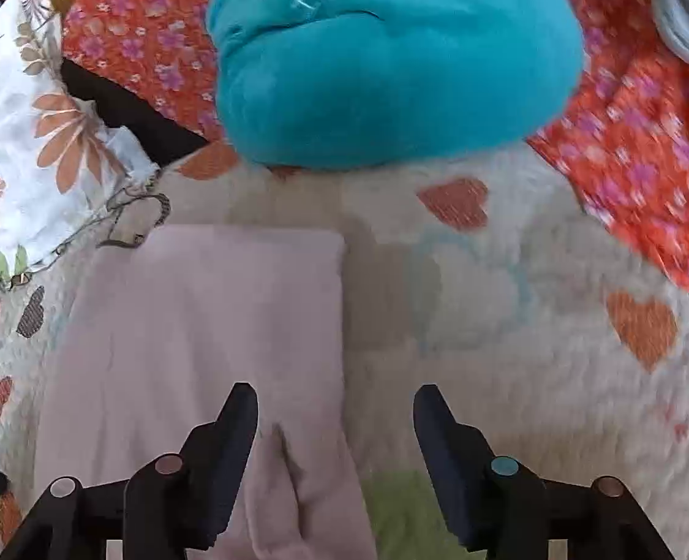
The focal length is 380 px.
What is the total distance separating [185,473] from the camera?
2.70 inches

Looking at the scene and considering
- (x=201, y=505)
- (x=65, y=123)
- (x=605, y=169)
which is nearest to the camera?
(x=201, y=505)

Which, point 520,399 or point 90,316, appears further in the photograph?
point 90,316

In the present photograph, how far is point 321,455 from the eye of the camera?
0.642 ft

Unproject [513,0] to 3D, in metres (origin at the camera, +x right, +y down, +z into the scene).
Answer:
(0.134, -0.220, 0.213)

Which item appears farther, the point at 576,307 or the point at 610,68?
the point at 610,68

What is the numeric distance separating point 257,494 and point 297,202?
0.235 meters

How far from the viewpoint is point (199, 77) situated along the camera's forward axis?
0.416 meters

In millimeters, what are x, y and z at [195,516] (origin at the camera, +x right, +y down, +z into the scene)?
(-30, 47, 60)

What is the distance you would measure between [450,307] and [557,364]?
79 millimetres

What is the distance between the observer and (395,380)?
21.8 cm

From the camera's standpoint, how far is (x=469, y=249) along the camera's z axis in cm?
26.0

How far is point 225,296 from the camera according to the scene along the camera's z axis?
0.880 ft

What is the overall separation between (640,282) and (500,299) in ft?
0.364

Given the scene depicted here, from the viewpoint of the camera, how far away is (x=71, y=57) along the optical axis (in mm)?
334

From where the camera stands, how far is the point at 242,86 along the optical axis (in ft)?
0.950

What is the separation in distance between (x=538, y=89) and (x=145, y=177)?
0.452 metres

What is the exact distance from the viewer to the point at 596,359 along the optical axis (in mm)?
188

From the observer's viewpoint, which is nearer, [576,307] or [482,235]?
[576,307]

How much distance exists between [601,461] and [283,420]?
18.8cm

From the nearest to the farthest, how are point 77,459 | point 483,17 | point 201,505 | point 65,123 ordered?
1. point 201,505
2. point 77,459
3. point 483,17
4. point 65,123

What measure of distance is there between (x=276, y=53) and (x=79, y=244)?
1.133 feet

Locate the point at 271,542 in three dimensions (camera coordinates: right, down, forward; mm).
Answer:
(-37, 135, 157)
